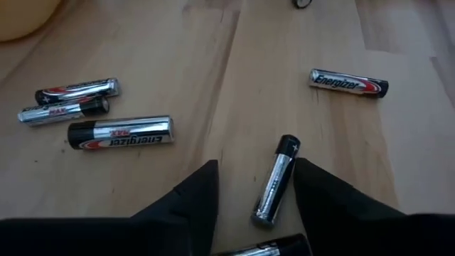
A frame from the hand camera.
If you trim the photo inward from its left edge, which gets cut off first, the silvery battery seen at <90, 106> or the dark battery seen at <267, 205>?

the silvery battery

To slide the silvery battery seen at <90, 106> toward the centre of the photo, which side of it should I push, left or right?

left

